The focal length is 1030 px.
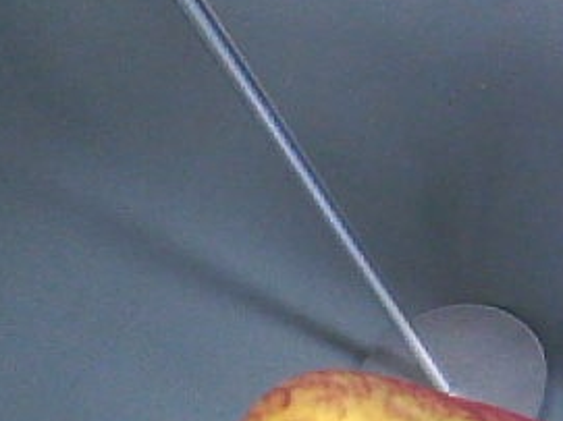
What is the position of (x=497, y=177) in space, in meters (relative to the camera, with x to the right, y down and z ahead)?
(0.345, -0.055, 1.627)

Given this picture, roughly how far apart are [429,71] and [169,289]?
616 millimetres

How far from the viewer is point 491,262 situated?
1508 millimetres

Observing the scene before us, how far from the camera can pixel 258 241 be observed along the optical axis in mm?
1781

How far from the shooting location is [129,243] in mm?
1936

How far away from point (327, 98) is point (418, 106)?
0.214 metres

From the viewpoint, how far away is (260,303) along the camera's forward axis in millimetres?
1668

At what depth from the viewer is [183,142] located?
2090 mm

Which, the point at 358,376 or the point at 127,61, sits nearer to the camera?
the point at 358,376

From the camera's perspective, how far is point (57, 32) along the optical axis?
2653 millimetres

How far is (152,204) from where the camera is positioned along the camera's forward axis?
199.4 centimetres

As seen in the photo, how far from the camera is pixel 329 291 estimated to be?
1.620 meters

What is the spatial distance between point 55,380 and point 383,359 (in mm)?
615

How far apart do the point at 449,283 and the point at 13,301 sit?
0.865 m

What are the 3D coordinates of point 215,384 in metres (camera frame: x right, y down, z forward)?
(-0.102, 0.268, 1.589)

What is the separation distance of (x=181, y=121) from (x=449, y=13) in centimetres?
58.1

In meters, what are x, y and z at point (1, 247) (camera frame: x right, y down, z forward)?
(-0.542, 0.077, 2.109)

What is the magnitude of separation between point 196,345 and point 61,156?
0.740m

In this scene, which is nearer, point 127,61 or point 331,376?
point 331,376

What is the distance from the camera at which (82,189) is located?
6.989 feet
